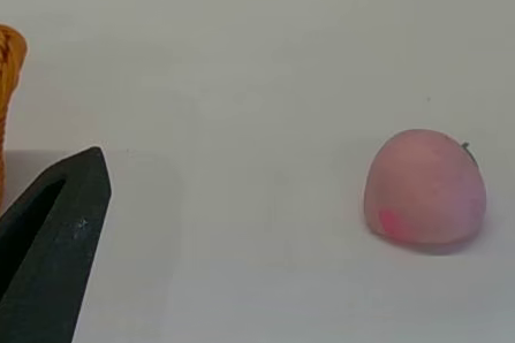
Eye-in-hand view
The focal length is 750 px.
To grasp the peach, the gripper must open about 6 cm.
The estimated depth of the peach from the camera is 38 cm.
